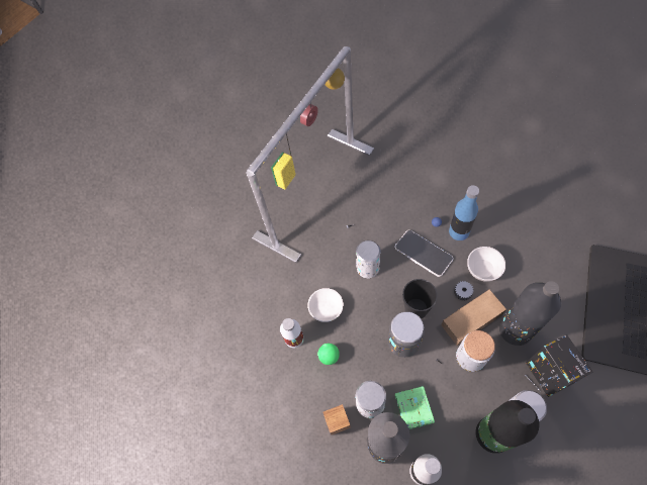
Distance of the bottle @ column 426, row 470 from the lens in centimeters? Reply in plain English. The bottle @ column 426, row 470 appears at a camera distance of 110 cm.
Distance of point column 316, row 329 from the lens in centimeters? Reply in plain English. Point column 316, row 329 appears at a camera distance of 148 cm.
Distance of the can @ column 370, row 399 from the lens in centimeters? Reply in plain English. The can @ column 370, row 399 appears at a camera distance of 128 cm.
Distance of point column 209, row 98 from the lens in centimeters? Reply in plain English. Point column 209, row 98 appears at a camera distance of 187 cm.
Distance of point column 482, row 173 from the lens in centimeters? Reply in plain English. Point column 482, row 173 appears at a camera distance of 166 cm.
